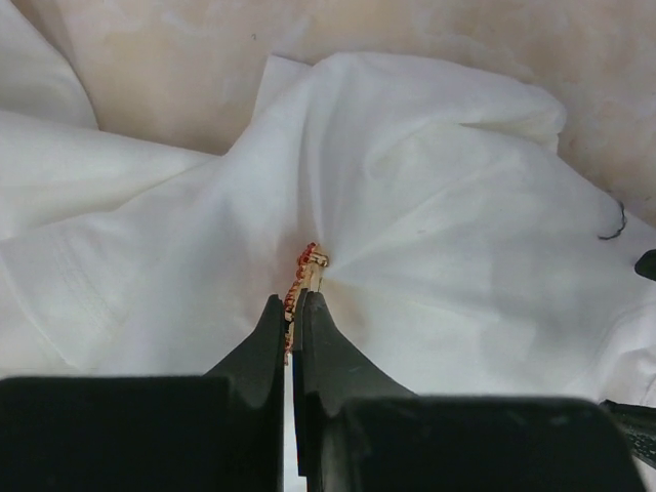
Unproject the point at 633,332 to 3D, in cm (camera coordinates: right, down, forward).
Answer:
(14.1, 4.0, 21.3)

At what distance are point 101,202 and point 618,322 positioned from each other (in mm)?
227

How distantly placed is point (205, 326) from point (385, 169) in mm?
88

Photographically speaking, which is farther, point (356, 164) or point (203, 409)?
point (356, 164)

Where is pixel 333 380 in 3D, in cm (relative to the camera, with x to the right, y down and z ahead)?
(0.1, 2.4, 7.8)

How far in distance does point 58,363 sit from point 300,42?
164mm

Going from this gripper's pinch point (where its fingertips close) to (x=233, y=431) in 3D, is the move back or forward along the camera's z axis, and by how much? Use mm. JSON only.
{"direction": "back", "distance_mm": 114}

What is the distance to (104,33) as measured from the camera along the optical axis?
0.178 m

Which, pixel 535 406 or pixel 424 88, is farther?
pixel 424 88

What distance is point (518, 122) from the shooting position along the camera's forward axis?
183mm

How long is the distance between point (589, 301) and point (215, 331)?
0.158m

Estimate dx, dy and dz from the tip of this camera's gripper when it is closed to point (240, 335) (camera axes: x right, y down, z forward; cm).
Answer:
(-2.3, 1.5, 1.7)

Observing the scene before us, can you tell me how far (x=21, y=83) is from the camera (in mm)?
162

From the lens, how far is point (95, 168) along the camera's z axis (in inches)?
6.20

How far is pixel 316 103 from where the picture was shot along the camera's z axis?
0.163m

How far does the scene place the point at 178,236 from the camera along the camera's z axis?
154mm

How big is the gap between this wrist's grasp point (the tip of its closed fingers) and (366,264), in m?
0.032

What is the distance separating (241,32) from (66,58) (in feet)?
0.238

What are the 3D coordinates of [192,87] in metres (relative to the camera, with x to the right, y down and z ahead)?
(-0.059, -0.069, 0.188)

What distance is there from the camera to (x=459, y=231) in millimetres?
173

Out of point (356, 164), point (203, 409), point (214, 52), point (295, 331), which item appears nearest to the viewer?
point (203, 409)

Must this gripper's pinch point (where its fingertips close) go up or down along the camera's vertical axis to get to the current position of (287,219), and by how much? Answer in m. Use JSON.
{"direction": "up", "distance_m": 0.029}

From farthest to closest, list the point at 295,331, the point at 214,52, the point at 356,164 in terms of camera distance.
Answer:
the point at 214,52 > the point at 356,164 > the point at 295,331

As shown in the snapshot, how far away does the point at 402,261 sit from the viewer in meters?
0.168

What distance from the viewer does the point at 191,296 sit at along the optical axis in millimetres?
156

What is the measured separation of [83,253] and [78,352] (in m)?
0.036
